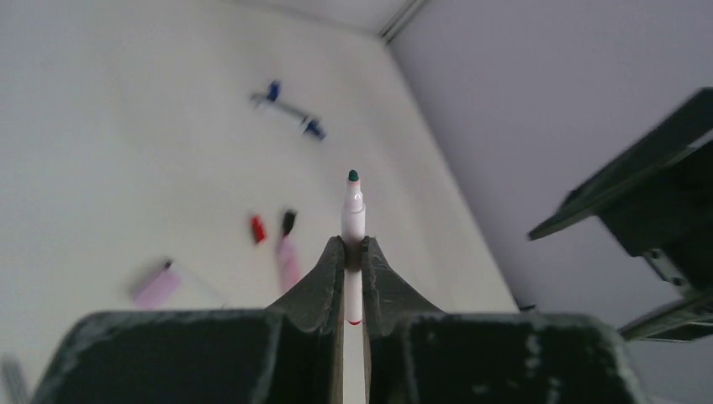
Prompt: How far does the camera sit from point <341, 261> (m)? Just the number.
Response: 0.119

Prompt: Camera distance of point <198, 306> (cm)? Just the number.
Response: 36.8

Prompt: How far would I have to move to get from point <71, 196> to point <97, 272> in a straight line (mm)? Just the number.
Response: 79

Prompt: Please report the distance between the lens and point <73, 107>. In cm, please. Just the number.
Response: 37.7

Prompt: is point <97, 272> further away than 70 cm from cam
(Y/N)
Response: N

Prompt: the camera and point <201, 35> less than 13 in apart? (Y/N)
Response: N

